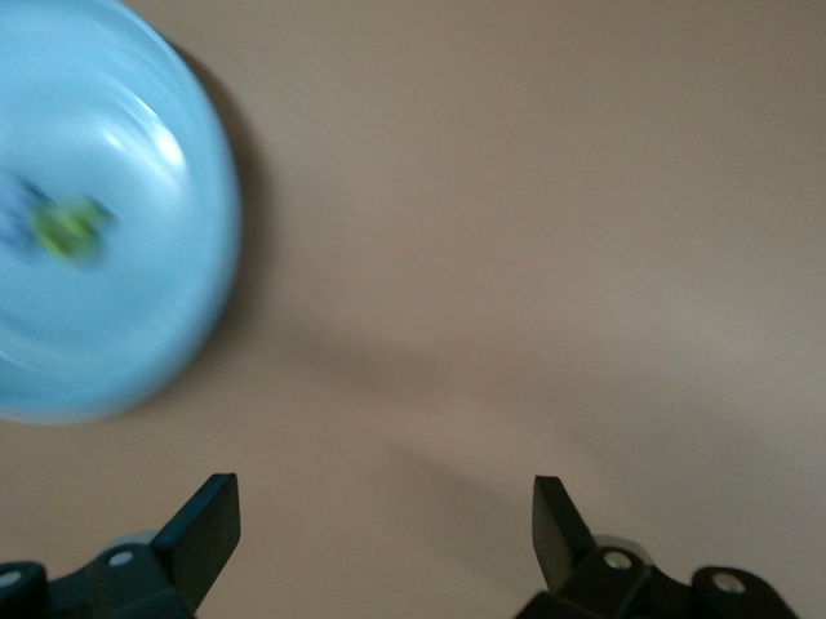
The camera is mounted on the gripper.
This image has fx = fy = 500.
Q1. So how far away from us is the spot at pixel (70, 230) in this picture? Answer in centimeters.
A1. 24.2 cm

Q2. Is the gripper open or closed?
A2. It's open.

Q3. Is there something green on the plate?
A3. Yes, there is.

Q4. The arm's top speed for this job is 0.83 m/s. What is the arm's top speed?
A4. The arm's top speed is 0.83 m/s.

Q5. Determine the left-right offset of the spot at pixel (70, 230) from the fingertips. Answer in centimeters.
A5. 15.9 cm to the left

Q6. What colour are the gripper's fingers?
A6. The gripper's fingers are black.

